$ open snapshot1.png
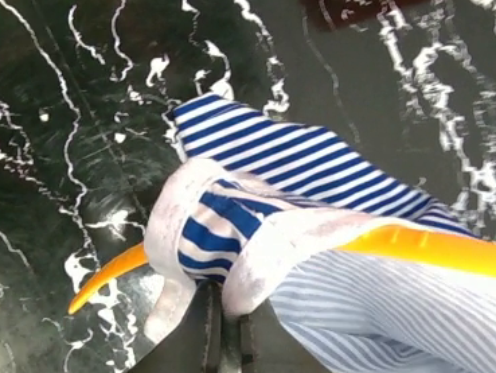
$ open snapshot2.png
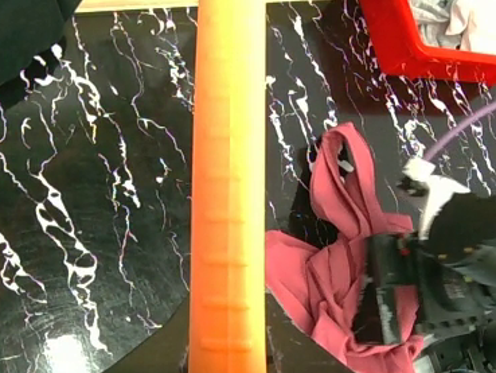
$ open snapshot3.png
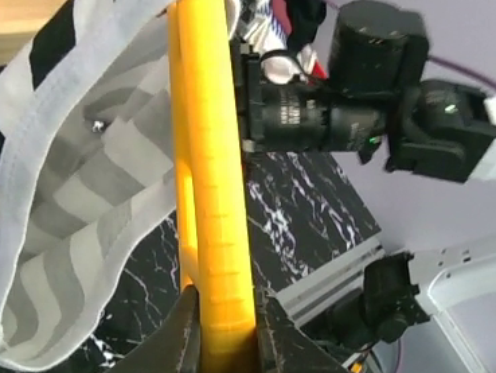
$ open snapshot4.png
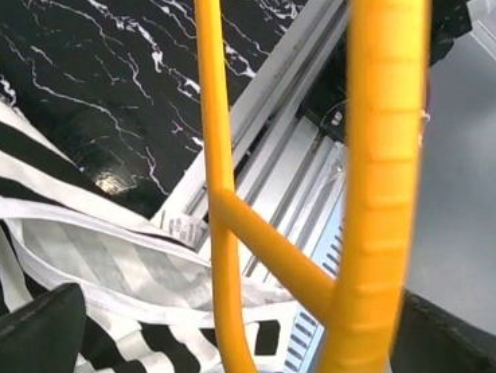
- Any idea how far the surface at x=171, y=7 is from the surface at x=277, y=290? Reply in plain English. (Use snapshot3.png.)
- Between the surface at x=171, y=7 and the surface at x=277, y=290, the distance is 598 mm.
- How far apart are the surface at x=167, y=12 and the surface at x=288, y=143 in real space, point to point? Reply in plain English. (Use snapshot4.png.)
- The vector from the surface at x=167, y=12 to the surface at x=288, y=143 has a length of 165 mm.
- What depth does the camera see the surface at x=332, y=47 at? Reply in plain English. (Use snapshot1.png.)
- Along the camera's viewing axis, the surface at x=332, y=47 is 408 mm out.
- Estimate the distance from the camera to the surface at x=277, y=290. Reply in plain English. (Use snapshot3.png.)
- The estimated depth of the surface at x=277, y=290 from the camera is 689 mm.
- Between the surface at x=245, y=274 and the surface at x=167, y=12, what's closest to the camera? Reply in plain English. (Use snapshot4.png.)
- Between the surface at x=245, y=274 and the surface at x=167, y=12, the one more in the foreground is the surface at x=245, y=274.
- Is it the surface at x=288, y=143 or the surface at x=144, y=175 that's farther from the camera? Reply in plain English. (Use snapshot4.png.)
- Of the surface at x=288, y=143 and the surface at x=144, y=175, the one farther from the camera is the surface at x=288, y=143.
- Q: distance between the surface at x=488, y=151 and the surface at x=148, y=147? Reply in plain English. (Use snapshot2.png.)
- The straight-line distance between the surface at x=488, y=151 and the surface at x=148, y=147 is 525 mm.
